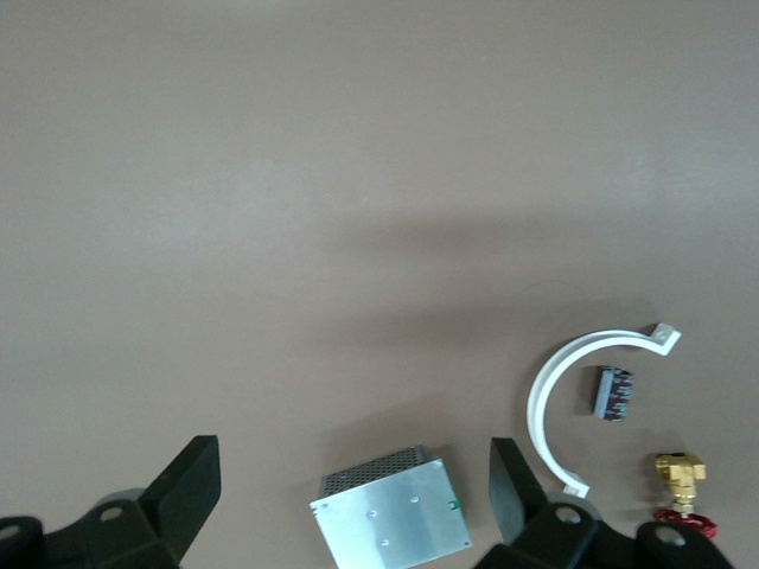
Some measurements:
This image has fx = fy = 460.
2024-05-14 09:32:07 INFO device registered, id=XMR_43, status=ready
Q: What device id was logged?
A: The id is XMR_43.
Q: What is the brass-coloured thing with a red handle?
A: It looks like a small valve.
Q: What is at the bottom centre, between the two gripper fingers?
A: It is a silver metal box with a perforated side, like a power supply.
Q: gripper pushed 45 cm where it points... still short of the grey metal box at (x=391, y=516)? Reply YES or NO.
A: NO
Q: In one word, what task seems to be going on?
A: Grasping
Q: Sideways adjustment for the grey metal box at (x=391, y=516)? No need to be exact. Reply in plain English.
A: 2 cm to the right to line up with the grey metal box at (x=391, y=516).
